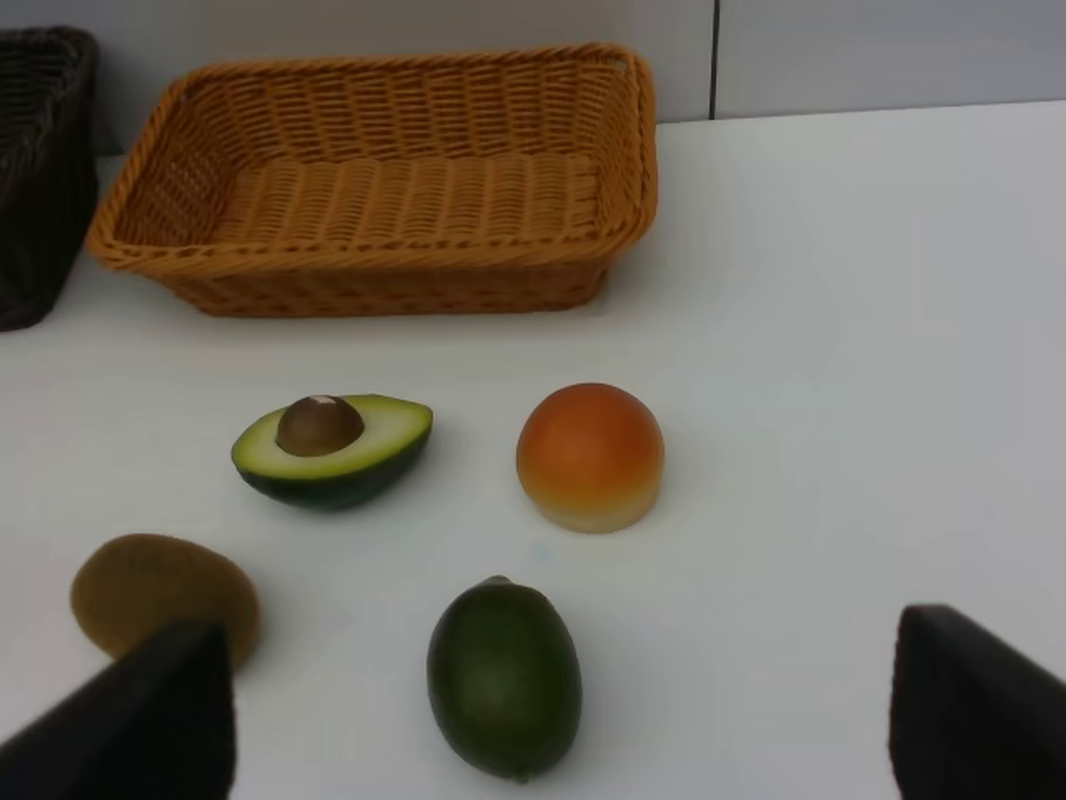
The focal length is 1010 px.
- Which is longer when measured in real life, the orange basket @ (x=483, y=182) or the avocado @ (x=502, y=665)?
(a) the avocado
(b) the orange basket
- b
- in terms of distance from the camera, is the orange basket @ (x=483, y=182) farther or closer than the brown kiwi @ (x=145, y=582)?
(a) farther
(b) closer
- a
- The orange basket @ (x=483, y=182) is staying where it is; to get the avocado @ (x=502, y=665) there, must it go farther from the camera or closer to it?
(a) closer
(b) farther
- b
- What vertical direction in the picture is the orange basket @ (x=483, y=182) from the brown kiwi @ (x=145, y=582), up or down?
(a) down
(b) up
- b
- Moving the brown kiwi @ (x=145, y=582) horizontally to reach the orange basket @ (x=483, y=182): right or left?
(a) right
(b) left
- a
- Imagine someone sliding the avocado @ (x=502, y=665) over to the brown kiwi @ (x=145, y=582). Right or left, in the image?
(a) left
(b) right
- a
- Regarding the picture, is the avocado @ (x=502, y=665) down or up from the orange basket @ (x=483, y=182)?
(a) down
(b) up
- a
